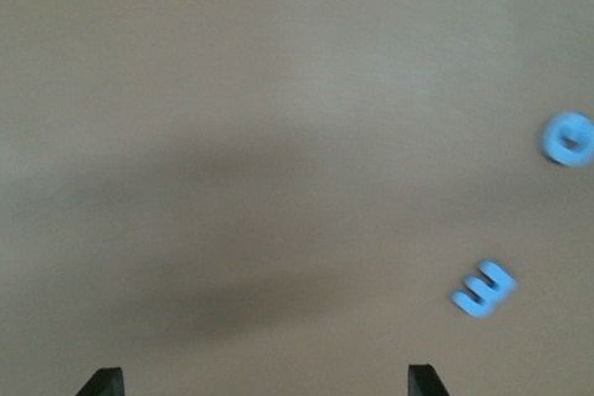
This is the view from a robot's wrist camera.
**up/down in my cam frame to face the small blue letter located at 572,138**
Up

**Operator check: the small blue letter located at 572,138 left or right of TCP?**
Right

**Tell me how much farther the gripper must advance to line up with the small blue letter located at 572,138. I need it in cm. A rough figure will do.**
15 centimeters

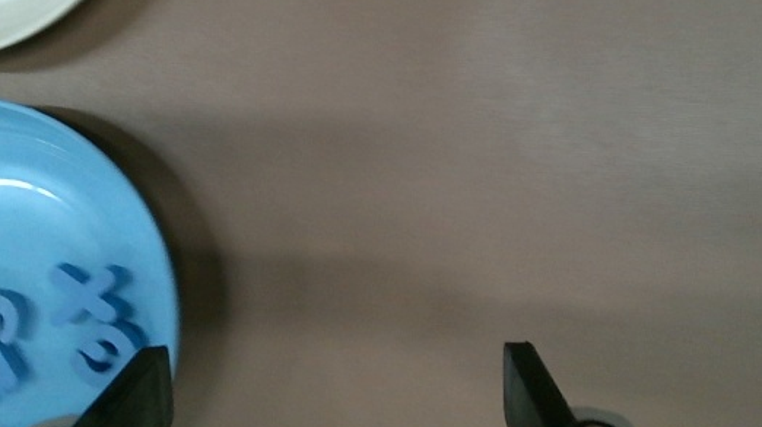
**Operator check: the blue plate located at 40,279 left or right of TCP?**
Left

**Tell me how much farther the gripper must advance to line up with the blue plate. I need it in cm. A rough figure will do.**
11 centimeters

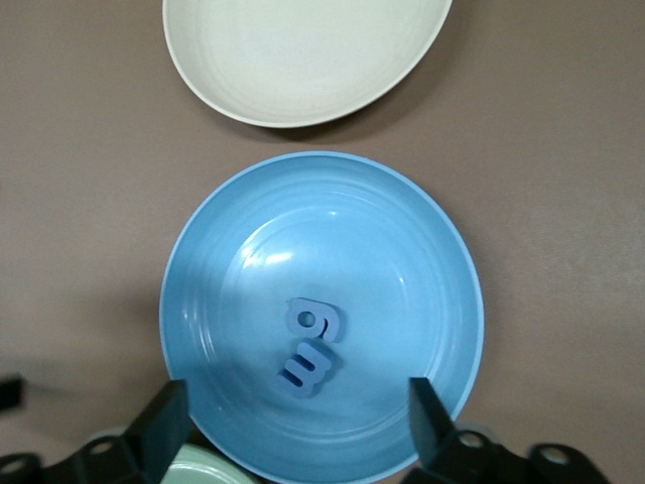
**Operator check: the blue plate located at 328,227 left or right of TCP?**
Right

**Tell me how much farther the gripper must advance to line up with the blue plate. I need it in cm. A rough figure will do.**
10 centimeters

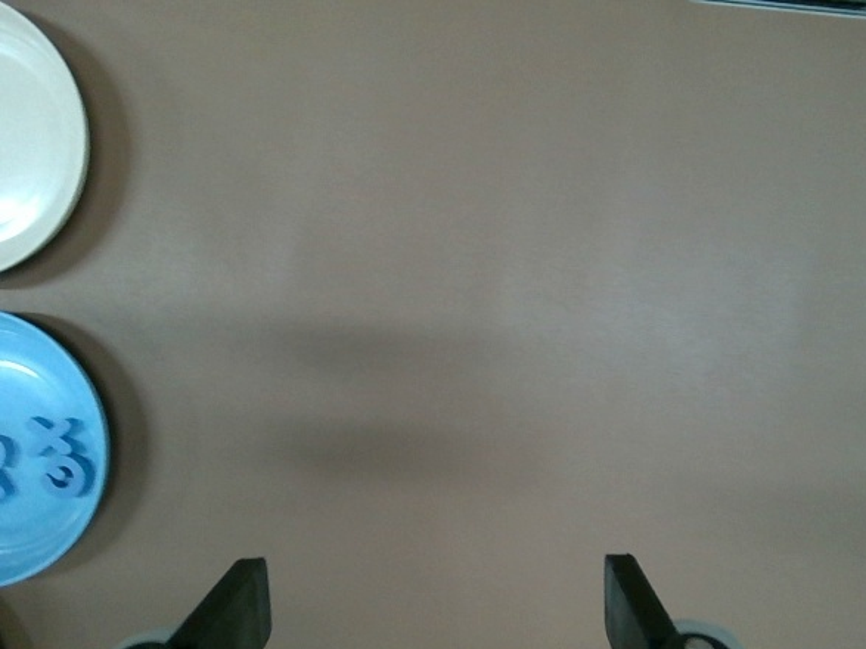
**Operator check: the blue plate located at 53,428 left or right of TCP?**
Left

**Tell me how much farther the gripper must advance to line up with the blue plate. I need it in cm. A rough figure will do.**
24 centimeters

